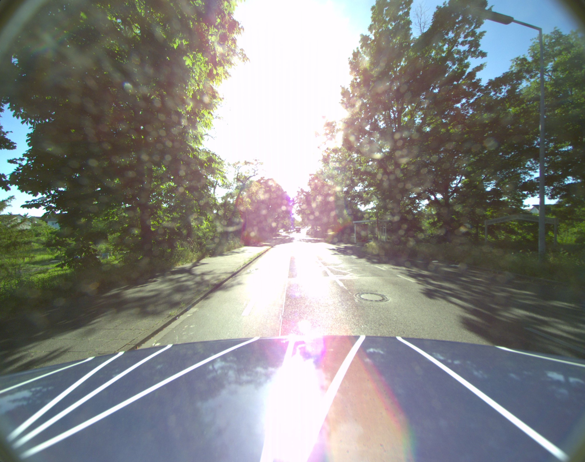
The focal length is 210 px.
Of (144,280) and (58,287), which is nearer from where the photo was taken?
(58,287)

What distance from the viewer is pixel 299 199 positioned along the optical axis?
157 feet

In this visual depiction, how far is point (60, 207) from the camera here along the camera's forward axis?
6833 mm

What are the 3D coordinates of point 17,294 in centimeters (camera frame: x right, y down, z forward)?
(-583, 129, 434)

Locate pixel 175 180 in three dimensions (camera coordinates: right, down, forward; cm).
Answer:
(-398, -178, 688)

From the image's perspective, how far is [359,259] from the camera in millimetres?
11873

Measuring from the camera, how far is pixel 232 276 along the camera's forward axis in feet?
25.1

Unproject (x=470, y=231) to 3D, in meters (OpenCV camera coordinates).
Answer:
(17.73, -0.15, 20.57)

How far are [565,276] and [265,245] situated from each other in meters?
21.2

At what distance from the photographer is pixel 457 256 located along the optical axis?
966 cm

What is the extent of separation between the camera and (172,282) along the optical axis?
21.7 ft

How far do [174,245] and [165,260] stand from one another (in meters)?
1.02

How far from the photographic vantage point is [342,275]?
768cm

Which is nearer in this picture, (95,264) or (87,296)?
(87,296)

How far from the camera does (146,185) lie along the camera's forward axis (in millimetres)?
8964

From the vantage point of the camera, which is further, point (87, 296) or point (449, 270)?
point (449, 270)

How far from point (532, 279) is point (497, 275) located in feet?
2.65

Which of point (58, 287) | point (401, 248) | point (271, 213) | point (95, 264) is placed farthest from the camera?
point (271, 213)

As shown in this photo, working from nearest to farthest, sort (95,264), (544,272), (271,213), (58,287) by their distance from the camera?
(58,287) < (544,272) < (95,264) < (271,213)

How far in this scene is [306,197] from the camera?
47846mm

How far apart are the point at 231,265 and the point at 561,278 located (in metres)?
11.0

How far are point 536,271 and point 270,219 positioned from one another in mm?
38379

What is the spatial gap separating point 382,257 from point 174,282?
10.6 metres
